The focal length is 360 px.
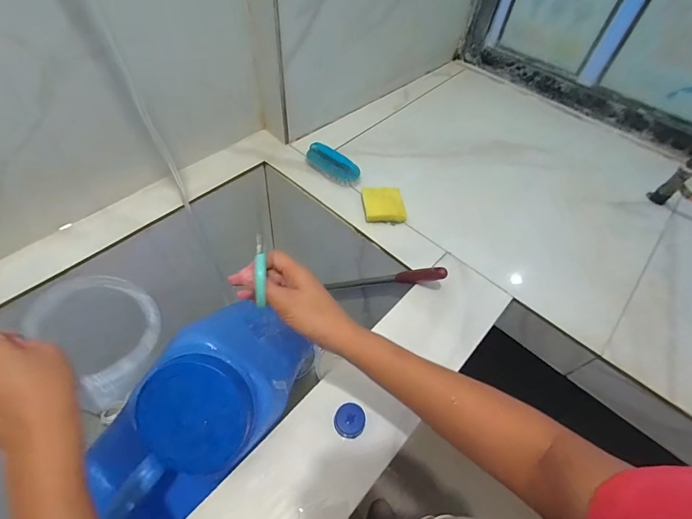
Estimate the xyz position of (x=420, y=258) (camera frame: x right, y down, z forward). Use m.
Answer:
(0.129, -0.001, 0.623)

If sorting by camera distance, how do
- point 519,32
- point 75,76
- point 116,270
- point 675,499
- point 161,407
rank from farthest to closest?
1. point 519,32
2. point 116,270
3. point 75,76
4. point 161,407
5. point 675,499

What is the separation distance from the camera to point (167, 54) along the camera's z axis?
0.60 m

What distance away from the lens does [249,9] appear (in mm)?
622

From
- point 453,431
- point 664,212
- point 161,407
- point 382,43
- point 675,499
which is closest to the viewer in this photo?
point 675,499

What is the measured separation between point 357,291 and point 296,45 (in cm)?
49.2

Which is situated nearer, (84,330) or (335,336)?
(335,336)

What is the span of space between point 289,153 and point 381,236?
0.28 m

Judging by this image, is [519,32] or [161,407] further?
[519,32]

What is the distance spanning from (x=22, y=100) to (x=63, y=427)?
1.481ft

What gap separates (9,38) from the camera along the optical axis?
44.9cm

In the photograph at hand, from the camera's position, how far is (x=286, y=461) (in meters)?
0.42

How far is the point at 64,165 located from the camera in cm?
56.2

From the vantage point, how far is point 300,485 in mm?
415

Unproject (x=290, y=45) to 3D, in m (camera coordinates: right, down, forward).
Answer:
(-0.099, -0.386, 0.652)

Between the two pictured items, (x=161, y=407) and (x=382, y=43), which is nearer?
(x=161, y=407)

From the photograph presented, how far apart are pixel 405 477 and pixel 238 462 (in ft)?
2.79

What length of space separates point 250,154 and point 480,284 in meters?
0.52

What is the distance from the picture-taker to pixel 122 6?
21.05 inches

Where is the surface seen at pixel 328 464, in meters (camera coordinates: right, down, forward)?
(-0.020, 0.244, 0.431)

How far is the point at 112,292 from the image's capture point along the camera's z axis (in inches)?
16.50

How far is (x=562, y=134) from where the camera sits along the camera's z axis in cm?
86.1

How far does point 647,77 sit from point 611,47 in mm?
131
